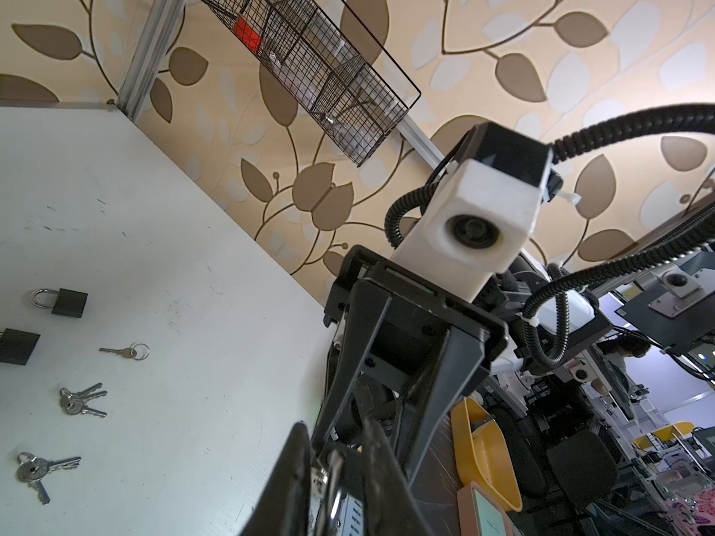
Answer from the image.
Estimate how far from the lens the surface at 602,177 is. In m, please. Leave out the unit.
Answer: 0.614
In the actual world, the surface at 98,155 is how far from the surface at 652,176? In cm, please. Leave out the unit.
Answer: 103.5
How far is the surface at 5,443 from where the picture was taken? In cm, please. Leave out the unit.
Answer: 25.3
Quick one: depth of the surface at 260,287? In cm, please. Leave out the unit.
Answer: 62.2
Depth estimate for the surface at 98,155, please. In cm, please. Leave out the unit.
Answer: 51.8
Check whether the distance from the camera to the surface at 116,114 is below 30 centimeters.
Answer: No.
